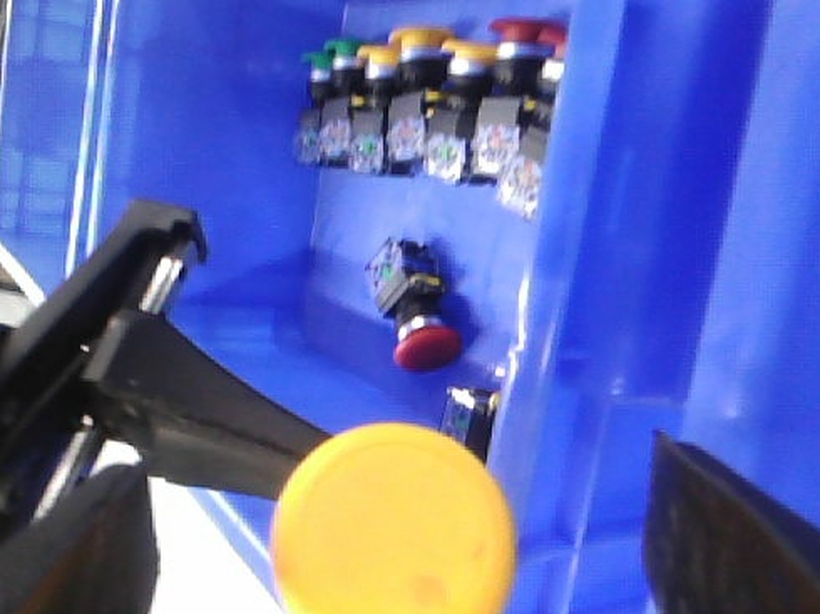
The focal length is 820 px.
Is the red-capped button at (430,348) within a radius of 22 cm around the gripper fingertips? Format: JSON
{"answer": false}
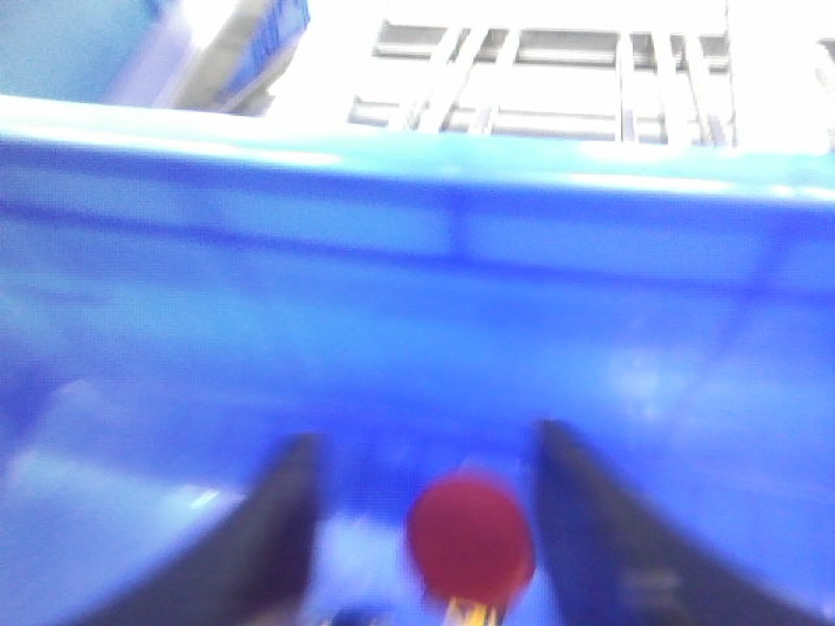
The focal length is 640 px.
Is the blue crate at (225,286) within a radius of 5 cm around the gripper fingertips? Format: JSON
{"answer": false}
